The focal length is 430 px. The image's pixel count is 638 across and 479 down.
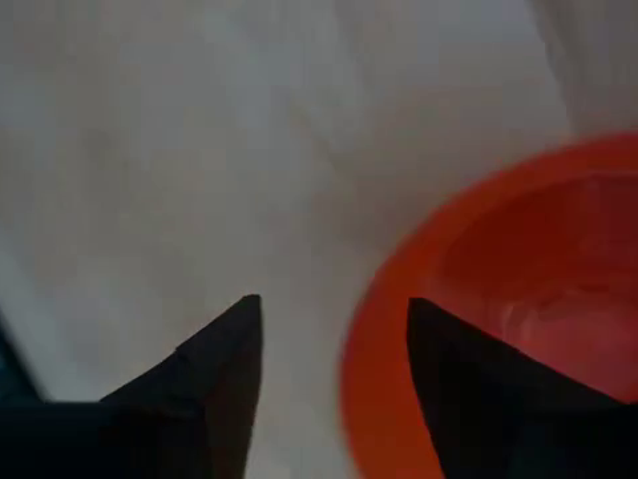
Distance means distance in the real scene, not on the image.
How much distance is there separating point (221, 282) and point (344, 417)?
0.065m

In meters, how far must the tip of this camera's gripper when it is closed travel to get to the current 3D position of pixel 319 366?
0.049

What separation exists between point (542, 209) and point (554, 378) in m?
0.061

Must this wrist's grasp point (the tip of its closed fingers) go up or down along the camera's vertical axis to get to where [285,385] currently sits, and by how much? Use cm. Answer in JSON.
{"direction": "down", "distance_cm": 3.5}

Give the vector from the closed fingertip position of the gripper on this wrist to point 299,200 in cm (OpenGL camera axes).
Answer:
(-1.0, 3.1, -2.6)

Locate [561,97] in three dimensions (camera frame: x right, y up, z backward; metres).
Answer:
(0.059, 0.034, -0.107)

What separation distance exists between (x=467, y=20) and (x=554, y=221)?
0.055 metres

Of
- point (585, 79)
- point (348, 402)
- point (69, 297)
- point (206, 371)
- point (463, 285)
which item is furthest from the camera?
point (69, 297)

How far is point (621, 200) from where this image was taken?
0.355ft

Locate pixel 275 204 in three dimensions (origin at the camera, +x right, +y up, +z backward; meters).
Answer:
(-0.014, 0.011, -0.138)

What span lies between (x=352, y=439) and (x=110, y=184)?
0.424 ft

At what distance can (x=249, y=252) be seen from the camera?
14.6cm

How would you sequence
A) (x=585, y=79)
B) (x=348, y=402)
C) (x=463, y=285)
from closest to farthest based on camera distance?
(x=585, y=79)
(x=463, y=285)
(x=348, y=402)

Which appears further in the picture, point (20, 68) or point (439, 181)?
point (20, 68)

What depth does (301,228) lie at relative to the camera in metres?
0.138

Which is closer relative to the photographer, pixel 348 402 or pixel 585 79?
pixel 585 79

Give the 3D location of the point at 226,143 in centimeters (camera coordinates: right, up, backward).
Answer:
(-3.0, 3.1, -13.8)

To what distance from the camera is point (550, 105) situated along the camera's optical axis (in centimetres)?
10.9

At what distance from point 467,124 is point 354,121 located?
0.030 meters

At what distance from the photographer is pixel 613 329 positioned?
11.8 centimetres

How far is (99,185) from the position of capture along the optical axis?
6.25 inches

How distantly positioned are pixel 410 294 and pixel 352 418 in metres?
0.053

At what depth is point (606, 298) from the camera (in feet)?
0.382

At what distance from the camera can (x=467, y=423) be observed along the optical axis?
0.252 feet

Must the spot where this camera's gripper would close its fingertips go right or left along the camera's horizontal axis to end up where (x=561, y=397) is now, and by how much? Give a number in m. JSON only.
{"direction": "right", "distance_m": 0.029}

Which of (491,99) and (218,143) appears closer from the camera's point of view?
(491,99)

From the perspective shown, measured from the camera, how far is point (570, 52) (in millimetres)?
104
